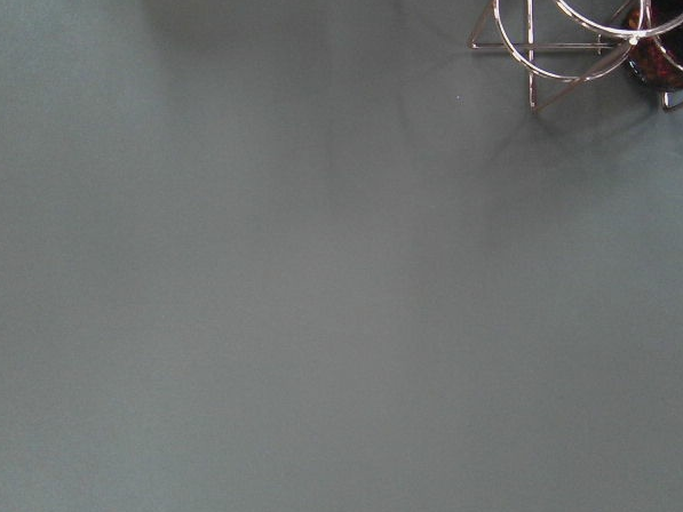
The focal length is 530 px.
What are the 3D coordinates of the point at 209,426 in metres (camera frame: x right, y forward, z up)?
(-0.085, 0.342, -0.110)

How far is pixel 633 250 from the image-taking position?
35.4 centimetres

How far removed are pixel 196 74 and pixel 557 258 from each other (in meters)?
0.267

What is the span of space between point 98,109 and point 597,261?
1.126 feet

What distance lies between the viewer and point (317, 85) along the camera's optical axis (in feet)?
1.154

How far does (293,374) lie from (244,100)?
183mm

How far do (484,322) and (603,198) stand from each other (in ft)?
0.378

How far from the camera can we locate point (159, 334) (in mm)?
343

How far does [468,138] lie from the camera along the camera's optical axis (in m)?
0.353

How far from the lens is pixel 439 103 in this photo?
0.354 meters

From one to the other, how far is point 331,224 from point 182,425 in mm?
161

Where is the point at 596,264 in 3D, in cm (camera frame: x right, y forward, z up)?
(16.8, 35.3, -0.6)

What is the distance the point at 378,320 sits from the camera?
1.139 feet

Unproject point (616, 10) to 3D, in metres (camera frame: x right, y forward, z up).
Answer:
(0.185, 0.359, 0.166)

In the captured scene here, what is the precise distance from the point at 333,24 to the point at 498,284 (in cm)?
20.4

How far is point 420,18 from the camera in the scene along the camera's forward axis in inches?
14.01

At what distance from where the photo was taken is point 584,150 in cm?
35.6

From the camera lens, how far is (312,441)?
1.127 feet
